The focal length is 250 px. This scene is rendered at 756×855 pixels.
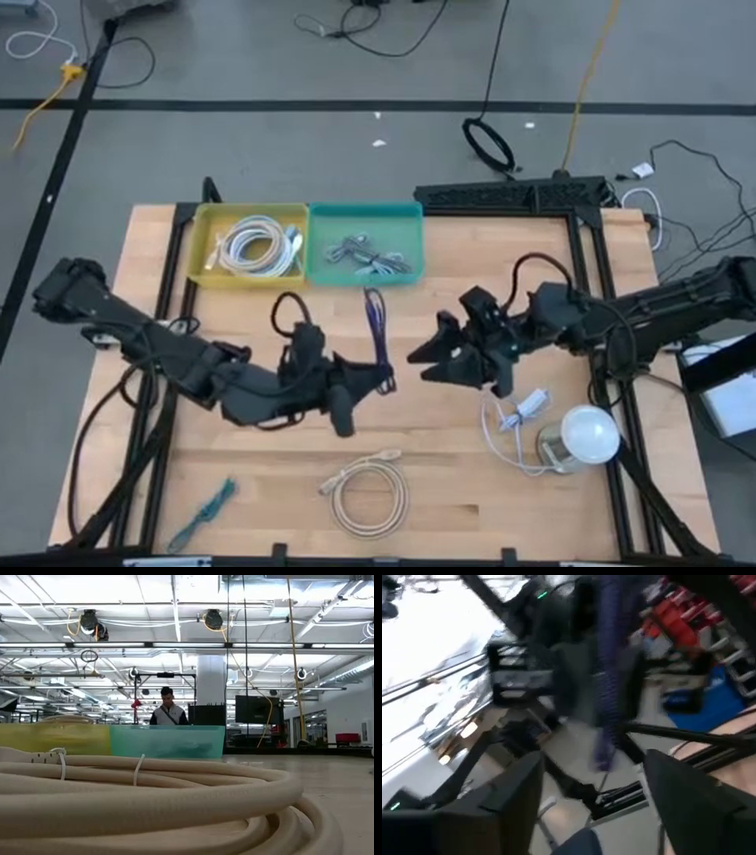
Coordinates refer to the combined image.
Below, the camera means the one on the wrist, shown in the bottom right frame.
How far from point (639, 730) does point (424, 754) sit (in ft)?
14.044

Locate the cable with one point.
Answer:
(607, 684)

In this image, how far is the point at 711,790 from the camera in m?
0.068

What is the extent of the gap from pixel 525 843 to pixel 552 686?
147mm

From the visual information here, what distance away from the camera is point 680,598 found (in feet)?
6.982

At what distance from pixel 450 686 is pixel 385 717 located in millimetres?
980

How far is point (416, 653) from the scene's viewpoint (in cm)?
321.6

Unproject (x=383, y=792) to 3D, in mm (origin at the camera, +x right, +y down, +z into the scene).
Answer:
(-2719, 1140, 3678)

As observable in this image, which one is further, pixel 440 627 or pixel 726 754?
pixel 440 627

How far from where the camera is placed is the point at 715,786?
0.070 m

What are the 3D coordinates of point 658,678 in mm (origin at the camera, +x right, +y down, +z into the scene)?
(75, -31, 212)

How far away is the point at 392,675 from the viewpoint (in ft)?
10.330

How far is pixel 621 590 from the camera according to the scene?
0.201 meters

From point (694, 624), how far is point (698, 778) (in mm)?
2481

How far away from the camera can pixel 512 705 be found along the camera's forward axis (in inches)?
8.91

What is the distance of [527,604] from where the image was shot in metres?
0.272

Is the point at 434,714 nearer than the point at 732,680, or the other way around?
the point at 732,680

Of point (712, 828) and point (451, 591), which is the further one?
point (451, 591)
